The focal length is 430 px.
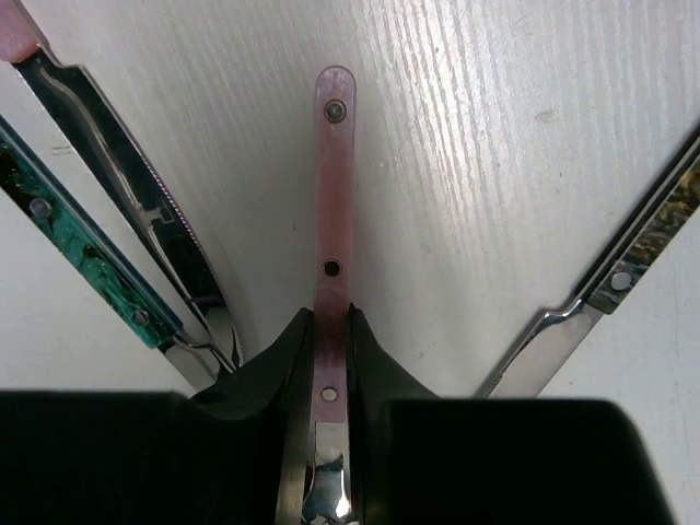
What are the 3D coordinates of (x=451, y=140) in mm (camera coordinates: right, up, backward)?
(31, 40, -131)

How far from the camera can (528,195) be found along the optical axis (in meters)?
0.14

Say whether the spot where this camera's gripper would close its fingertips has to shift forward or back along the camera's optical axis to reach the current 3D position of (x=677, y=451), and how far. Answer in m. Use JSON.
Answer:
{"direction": "forward", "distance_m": 0.022}

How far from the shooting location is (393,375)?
0.285 feet

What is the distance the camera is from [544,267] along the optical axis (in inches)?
5.71

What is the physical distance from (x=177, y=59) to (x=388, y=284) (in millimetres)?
96

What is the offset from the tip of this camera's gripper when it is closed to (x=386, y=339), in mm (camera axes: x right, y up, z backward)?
(19, -9, -7)

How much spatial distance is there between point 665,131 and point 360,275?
104 millimetres

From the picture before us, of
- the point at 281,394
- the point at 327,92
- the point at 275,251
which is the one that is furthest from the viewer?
the point at 275,251

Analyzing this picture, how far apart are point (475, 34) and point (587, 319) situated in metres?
0.10

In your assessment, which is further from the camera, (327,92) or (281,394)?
(327,92)

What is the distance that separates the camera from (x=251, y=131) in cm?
13.1

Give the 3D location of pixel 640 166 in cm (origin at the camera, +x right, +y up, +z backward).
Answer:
(9.1, 3.2, -13.3)

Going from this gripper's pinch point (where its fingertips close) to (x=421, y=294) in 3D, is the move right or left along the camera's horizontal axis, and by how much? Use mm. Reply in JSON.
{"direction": "right", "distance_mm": 31}

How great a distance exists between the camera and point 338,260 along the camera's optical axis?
0.13m

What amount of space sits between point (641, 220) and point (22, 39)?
0.630ft

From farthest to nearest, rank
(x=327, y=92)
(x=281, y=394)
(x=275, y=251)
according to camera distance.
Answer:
(x=275, y=251) → (x=327, y=92) → (x=281, y=394)

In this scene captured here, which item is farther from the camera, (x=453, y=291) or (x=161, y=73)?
(x=453, y=291)

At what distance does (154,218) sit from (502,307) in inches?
4.79

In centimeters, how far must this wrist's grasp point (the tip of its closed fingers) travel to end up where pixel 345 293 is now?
1.7

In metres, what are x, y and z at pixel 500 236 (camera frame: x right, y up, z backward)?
(0.050, 0.011, -0.142)

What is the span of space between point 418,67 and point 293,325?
83mm

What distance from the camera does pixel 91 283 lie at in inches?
5.71

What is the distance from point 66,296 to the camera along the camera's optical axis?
0.15 metres

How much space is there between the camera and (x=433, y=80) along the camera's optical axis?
4.93 inches

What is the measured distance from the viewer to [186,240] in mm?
142

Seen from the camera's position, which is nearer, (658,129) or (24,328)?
(658,129)
